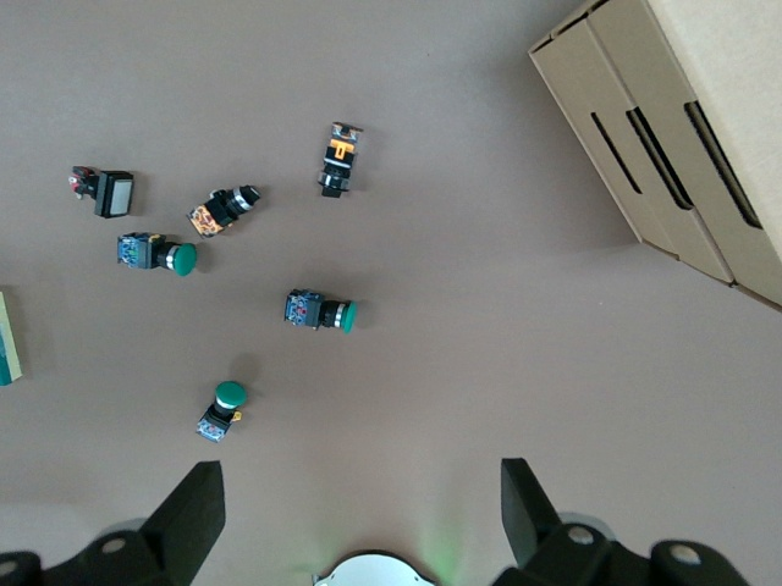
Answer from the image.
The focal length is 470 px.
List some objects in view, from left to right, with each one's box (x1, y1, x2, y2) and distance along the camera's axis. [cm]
black and red toy: [70, 166, 133, 219], 50.8 cm
orange and black toy: [318, 122, 363, 198], 48.0 cm
beige drawer cabinet: [530, 0, 782, 305], 28.1 cm

